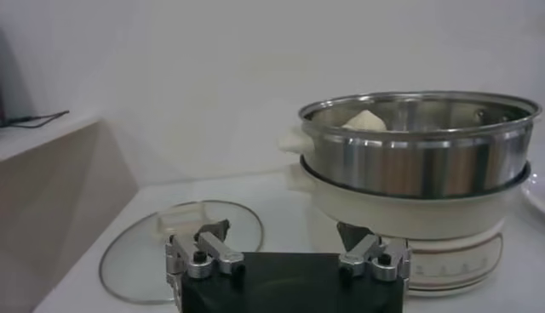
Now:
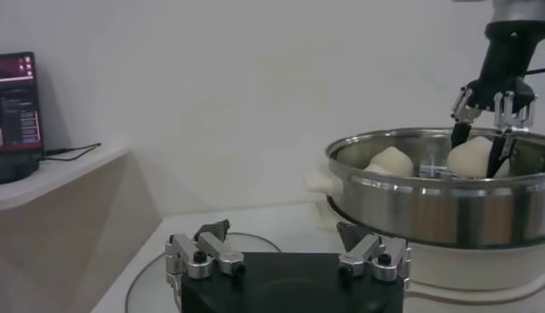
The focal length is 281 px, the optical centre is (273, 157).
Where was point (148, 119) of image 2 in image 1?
[119, 85]
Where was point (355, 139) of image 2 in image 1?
[329, 103]
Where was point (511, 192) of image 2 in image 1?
[472, 143]
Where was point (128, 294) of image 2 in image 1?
[103, 260]
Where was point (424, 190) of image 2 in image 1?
[393, 144]
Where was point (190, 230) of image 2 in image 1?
[167, 199]
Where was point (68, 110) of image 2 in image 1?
[29, 76]
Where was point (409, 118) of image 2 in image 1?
[386, 85]
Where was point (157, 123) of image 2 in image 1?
[128, 90]
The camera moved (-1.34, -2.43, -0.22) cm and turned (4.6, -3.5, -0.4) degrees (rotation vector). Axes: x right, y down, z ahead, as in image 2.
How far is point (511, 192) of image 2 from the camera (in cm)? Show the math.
Same point in image 1: (472, 143)
Lens distortion: small
Without the rotation = (472, 143) rotated by (-4.6, 3.5, 0.4) degrees = (499, 167)
Disparity in y = 167 - 192 = -25 px
Pixels from centre = 167 - 157 = 10 px
Depth = (focal length · move down - pixels from centre · move ahead) / disparity = (281 · (-2.43) - 10 · (-0.22)) / (-25) = (-682.83 - (-2.2)) / (-25) = -680.63 / (-25) = 27.2 cm
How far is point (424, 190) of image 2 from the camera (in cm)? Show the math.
Same point in image 1: (393, 144)
Lens distortion: small
Without the rotation = (393, 144) rotated by (-4.6, 3.5, 0.4) degrees = (414, 167)
Disparity in y = 167 - 190 = -23 px
Pixels from centre = 167 - 157 = 10 px
Depth = (focal length · move down - pixels from centre · move ahead) / disparity = (281 · (-2.43) - 10 · (-0.22)) / (-23) = (-682.83 - (-2.2)) / (-23) = -680.63 / (-23) = 29.6 cm
